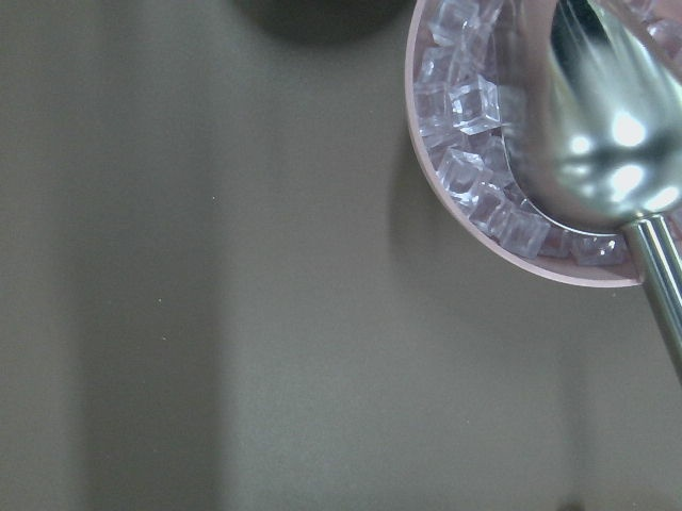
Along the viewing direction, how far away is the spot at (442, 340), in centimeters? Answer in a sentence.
The estimated depth of the spot at (442, 340) from the camera is 33.2 cm.
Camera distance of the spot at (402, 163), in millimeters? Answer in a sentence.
The camera sees the spot at (402, 163) at a depth of 327 mm.
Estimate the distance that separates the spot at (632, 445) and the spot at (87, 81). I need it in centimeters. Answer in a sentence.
The real-world distance between the spot at (632, 445) and the spot at (87, 81) is approximately 44.0 cm.
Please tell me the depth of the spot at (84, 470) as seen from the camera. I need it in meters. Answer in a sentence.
The estimated depth of the spot at (84, 470) from the camera is 0.321 m.
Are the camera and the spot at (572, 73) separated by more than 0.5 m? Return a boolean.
false
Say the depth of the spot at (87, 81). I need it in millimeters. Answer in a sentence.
The spot at (87, 81) is at a depth of 313 mm.
